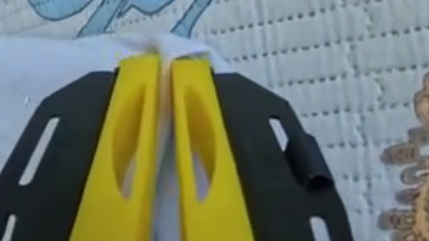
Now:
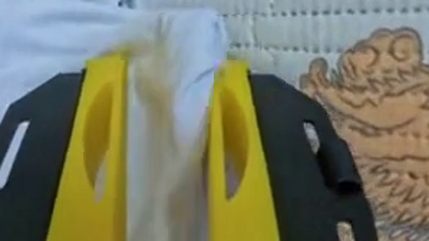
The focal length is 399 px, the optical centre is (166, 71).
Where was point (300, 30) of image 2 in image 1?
[406, 48]
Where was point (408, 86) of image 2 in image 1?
out of view
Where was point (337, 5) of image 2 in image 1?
out of view
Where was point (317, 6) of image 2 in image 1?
[421, 21]
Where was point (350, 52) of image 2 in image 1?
out of view
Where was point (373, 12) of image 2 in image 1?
out of view
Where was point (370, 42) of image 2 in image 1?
out of view
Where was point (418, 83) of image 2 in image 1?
out of view
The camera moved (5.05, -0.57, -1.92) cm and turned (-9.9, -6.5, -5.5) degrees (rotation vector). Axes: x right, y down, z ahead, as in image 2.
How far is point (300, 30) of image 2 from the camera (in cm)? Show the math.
Same point in image 1: (406, 48)
Lens distortion: too large to triangulate
Estimated depth ~ 12.6 cm
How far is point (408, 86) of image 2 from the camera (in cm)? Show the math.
Same point in image 1: out of view, so can't triangulate
Estimated depth ~ 10.4 cm
